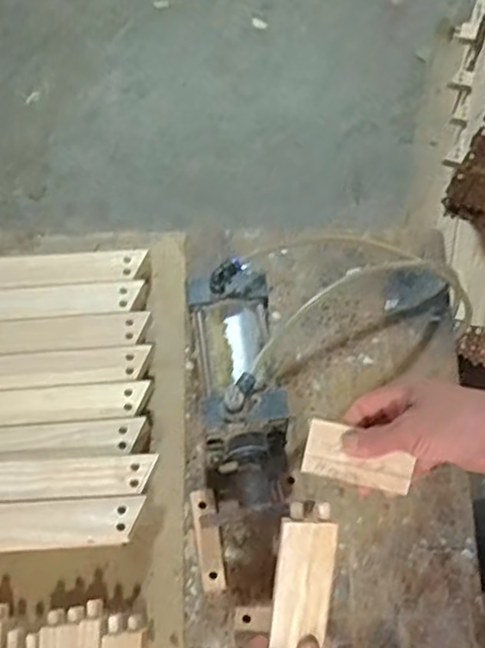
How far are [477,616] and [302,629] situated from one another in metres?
0.284

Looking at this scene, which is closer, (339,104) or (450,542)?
(450,542)

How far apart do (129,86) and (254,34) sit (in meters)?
0.374

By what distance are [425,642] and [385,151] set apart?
4.700ft

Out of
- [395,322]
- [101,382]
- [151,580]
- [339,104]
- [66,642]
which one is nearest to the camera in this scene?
[66,642]

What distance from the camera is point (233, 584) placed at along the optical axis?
0.674 meters

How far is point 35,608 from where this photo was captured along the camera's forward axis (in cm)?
65.9

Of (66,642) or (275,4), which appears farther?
(275,4)

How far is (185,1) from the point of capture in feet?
6.439

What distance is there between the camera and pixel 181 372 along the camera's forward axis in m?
0.793

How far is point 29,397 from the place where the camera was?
2.398 ft

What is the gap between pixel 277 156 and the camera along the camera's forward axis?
5.764 ft

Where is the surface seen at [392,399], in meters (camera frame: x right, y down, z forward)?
(0.118, 0.060, 0.505)

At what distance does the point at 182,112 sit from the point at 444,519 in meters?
1.441

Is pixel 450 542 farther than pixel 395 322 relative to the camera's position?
No

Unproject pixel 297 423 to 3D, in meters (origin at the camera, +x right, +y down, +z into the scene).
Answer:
(0.065, 0.121, 0.769)

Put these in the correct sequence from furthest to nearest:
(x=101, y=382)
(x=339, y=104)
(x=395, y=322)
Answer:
1. (x=339, y=104)
2. (x=395, y=322)
3. (x=101, y=382)

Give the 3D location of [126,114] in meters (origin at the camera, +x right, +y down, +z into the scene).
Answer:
(-0.308, -0.547, 1.835)

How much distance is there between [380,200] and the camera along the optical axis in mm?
1800

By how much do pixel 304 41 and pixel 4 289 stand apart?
1437 millimetres

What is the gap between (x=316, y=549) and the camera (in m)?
0.487

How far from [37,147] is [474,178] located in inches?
43.66

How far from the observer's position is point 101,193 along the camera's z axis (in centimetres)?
170.2
